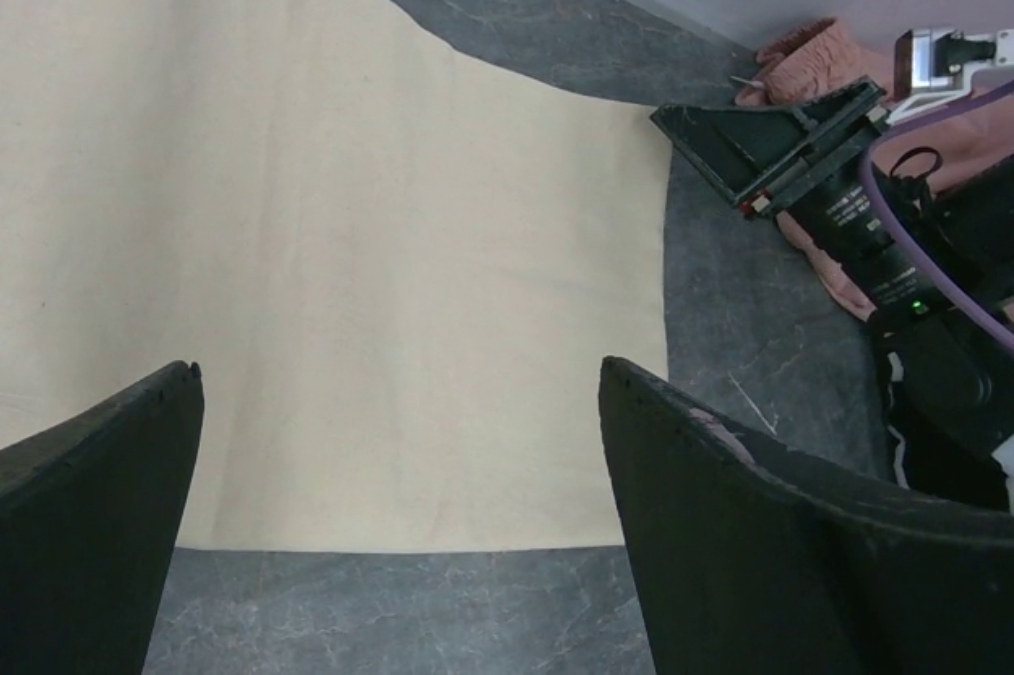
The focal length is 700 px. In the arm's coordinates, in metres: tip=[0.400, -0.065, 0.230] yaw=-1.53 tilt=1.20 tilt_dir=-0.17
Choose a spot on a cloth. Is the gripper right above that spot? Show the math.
Cloth: pixel (101, 148)
Going straight down, the gripper lands at: (183, 434)
Offset right in the picture ≈ -0.051 m
Offset up in the picture ≈ 0.133 m
Picture right, in the arm's axes = (cos(yaw), sin(yaw)) = (cos(-1.53), sin(-1.53)) = (0.041, -0.999)
Picture up, in the arm's axes = (-sin(yaw), cos(yaw)) = (0.999, 0.041)
Move = offset right × picture right + offset up × picture up = -0.051 × (0.041, -0.999) + 0.133 × (0.999, 0.041) = (0.131, 0.056) m
Goal = tip + move = (0.400, -0.065) + (0.131, 0.056) = (0.531, -0.009) m
Distance to move = √(0.131² + 0.056²) = 0.142 m
Lined up (within 0.02 m)? 0.142 ≥ 0.02, so no
